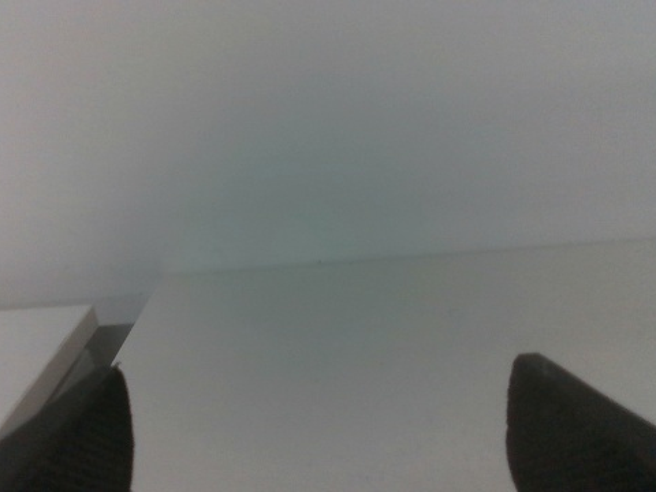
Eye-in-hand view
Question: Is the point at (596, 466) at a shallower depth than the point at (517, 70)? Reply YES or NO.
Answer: YES

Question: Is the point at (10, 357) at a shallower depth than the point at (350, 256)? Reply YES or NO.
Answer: YES

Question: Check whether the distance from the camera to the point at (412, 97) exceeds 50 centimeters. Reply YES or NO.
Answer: YES

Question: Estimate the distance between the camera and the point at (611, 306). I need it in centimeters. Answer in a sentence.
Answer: The camera is separated from the point at (611, 306) by 53.4 centimeters.

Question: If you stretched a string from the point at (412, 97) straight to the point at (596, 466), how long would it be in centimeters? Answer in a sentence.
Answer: In the real scene, the point at (412, 97) and the point at (596, 466) are separated by 54.0 centimeters, point to point.

